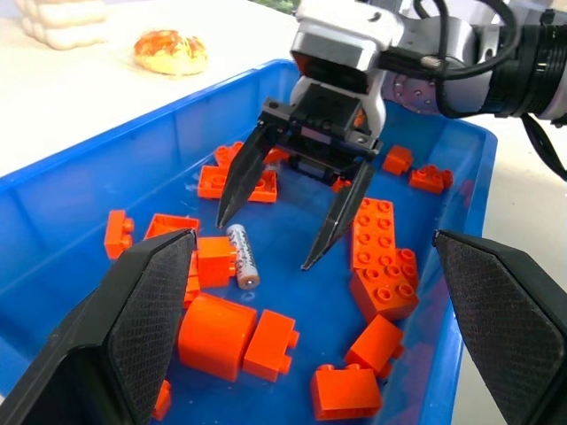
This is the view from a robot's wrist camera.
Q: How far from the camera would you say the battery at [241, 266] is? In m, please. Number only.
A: 0.216
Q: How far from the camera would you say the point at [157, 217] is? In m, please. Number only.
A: 0.235
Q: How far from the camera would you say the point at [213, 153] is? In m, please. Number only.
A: 0.318
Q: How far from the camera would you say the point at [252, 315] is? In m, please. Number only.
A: 0.176
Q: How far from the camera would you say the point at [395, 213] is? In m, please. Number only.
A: 0.294
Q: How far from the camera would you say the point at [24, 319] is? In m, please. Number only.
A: 0.188
